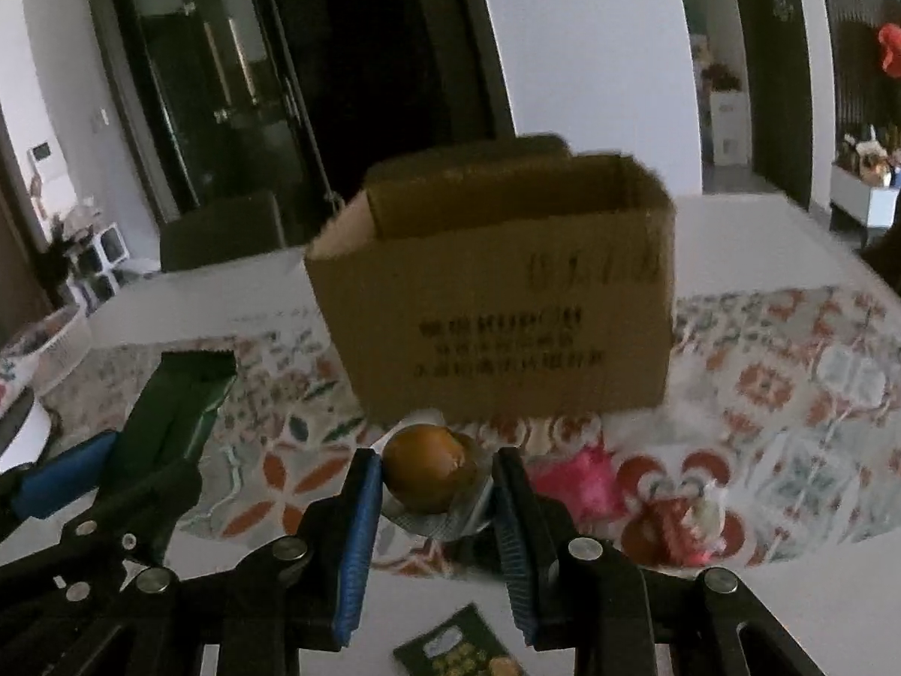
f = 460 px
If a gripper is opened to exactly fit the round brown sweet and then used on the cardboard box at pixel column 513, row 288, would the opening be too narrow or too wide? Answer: too narrow
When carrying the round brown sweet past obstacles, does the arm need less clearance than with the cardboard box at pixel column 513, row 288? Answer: yes
